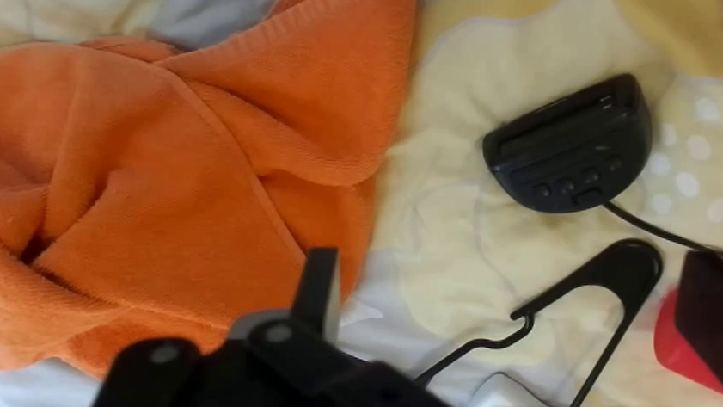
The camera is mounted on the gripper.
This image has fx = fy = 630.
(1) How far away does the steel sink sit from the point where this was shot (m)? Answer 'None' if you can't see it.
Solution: None
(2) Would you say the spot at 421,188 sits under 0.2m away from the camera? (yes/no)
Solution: no
